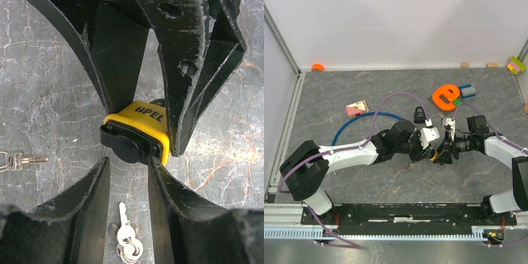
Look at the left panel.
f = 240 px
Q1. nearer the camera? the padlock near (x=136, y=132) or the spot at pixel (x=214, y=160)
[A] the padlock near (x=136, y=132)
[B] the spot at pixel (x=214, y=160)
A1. A

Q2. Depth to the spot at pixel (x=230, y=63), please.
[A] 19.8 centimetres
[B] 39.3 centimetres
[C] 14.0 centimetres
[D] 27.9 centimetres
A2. C

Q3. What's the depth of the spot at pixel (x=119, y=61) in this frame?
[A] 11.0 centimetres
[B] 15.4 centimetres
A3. B

